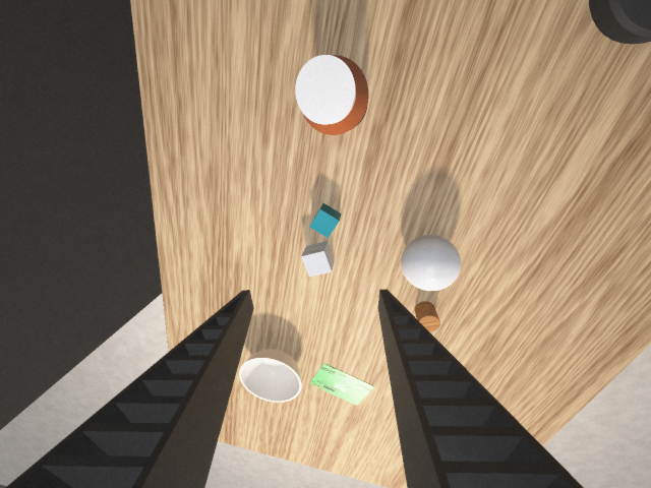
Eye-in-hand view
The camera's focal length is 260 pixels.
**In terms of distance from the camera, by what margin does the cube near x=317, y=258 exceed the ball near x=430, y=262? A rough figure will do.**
0.04 metres

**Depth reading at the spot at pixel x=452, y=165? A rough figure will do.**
0.25 metres

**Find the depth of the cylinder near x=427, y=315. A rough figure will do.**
0.30 metres

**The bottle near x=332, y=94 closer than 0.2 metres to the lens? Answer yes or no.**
yes

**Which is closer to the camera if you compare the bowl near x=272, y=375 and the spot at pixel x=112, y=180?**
the bowl near x=272, y=375

